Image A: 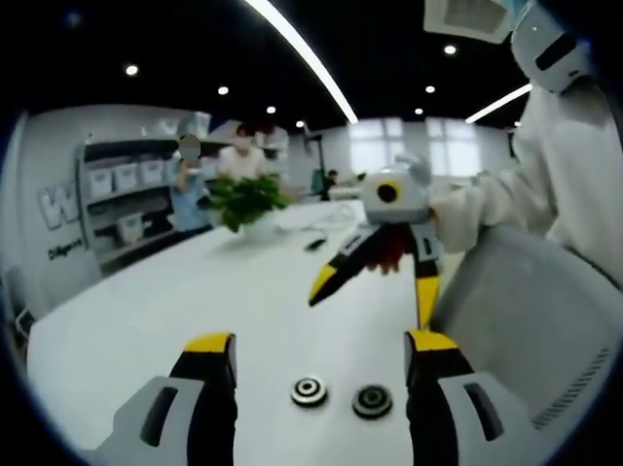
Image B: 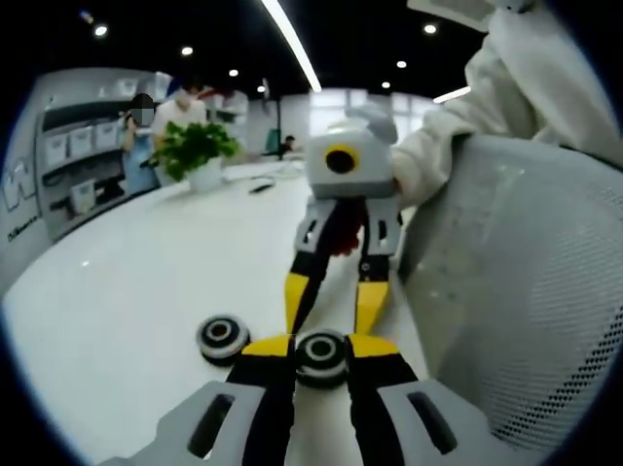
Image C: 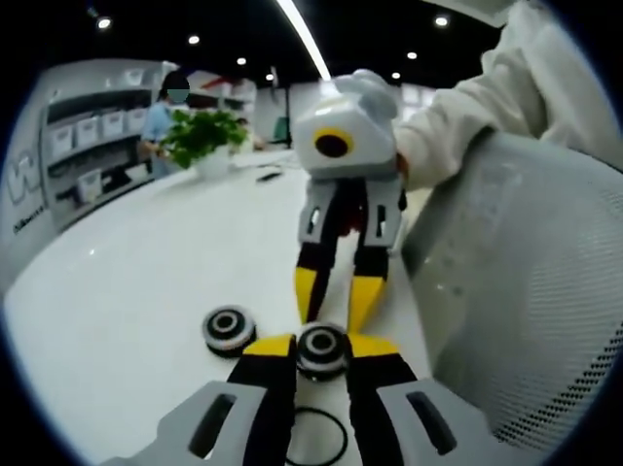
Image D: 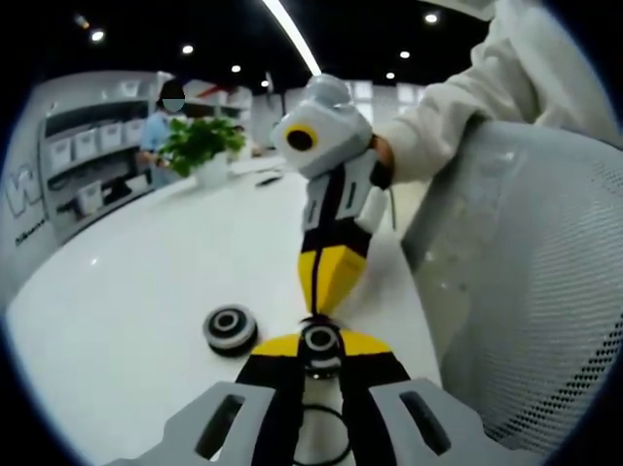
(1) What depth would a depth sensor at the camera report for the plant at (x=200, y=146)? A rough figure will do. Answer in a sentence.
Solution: The plant at (x=200, y=146) has a depth from the camera of 0.6m.
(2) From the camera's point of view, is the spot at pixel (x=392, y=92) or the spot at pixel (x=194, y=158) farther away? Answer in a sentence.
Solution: Out of the spot at pixel (x=194, y=158) and the spot at pixel (x=392, y=92), the one further from the camera is the spot at pixel (x=392, y=92).
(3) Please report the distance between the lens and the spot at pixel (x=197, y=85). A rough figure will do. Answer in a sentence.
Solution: In this image, the depth of the spot at pixel (x=197, y=85) is roughly 2.5m.
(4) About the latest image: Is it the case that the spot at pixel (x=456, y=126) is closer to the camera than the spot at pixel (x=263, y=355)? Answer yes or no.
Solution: no
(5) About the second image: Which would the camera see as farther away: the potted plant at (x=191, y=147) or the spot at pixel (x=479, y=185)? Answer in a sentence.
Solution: Of the two, the potted plant at (x=191, y=147) and the spot at pixel (x=479, y=185), the farther is the potted plant at (x=191, y=147).
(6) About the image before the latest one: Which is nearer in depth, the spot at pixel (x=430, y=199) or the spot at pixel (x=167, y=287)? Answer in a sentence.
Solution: Checking the spot at pixel (x=430, y=199) against the spot at pixel (x=167, y=287), the one with less depth is the spot at pixel (x=167, y=287).
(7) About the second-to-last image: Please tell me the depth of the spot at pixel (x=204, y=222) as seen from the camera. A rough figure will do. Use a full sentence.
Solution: The camera's distance to the spot at pixel (x=204, y=222) comes out to 0.3m.
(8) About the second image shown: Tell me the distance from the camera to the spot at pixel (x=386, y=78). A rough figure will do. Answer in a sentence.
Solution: Relative to the camera, the spot at pixel (x=386, y=78) sits at a depth of 3.5m.
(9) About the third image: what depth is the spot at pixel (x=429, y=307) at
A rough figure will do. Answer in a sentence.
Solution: The range from the camera to the spot at pixel (x=429, y=307) is 0.2m.
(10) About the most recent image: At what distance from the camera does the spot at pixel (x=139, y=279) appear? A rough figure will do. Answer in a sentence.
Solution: Along the camera's viewing axis, the spot at pixel (x=139, y=279) is 0.2m out.
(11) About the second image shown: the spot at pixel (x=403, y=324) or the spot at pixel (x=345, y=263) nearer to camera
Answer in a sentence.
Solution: Weighing the spot at pixel (x=403, y=324) against the spot at pixel (x=345, y=263) for camera distance, the nearer is the spot at pixel (x=403, y=324).
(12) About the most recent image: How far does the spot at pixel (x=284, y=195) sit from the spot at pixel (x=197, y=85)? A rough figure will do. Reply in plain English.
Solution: Straight-line distance, the spot at pixel (x=197, y=85) to the spot at pixel (x=284, y=195): 4.0m.
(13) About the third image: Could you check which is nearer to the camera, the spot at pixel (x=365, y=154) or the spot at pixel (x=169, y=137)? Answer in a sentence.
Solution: Checking the spot at pixel (x=365, y=154) against the spot at pixel (x=169, y=137), the one with less depth is the spot at pixel (x=365, y=154).
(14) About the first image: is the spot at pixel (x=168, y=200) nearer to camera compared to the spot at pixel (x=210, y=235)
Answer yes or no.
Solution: no
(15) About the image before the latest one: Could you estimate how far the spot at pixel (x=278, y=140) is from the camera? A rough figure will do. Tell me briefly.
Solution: The depth at the spot at pixel (x=278, y=140) is 1.9m.
